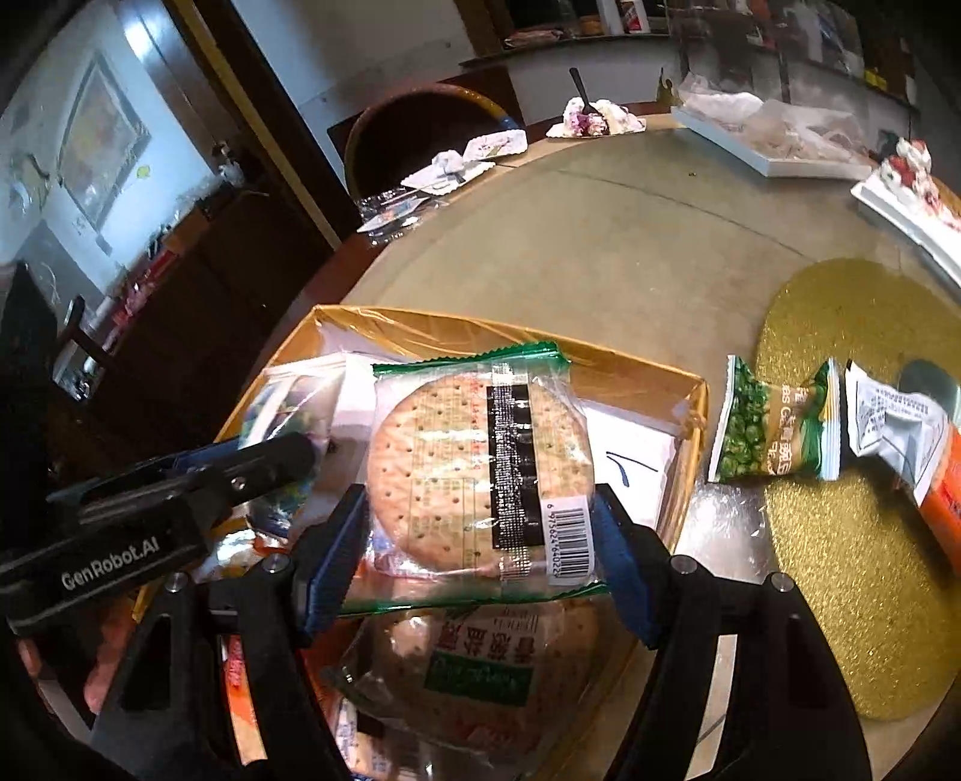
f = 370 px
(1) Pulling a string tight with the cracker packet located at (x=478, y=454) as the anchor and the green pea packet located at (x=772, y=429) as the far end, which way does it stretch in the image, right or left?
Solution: right
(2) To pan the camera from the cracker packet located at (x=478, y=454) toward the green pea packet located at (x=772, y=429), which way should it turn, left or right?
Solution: right
